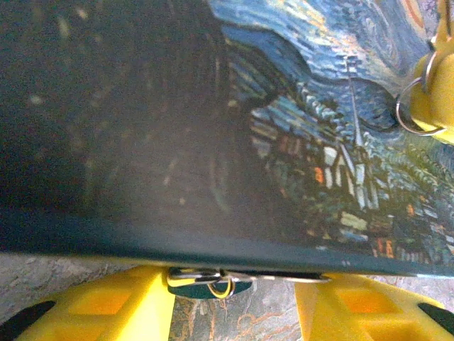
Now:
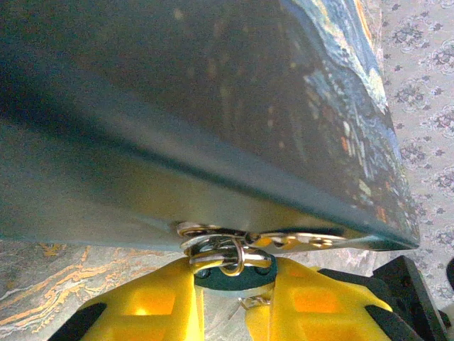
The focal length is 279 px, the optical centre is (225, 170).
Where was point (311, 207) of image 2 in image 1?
moved
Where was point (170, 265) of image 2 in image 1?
on the gripper
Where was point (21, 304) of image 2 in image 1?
out of view
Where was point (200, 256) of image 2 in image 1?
moved
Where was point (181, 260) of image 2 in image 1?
on the gripper
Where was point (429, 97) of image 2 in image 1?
out of view
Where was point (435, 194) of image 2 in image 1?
out of view
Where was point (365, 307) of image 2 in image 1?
on the gripper
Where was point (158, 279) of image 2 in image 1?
on the gripper
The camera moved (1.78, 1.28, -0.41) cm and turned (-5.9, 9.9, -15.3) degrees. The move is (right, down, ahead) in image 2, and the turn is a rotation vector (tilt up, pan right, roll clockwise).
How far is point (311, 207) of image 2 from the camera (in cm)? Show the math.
Match in image 1: it moved, so can't triangulate
Depth: about 5.6 cm
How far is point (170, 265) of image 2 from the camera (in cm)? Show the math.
Match in image 1: it moves with the camera, so can't triangulate
Depth: about 8.5 cm
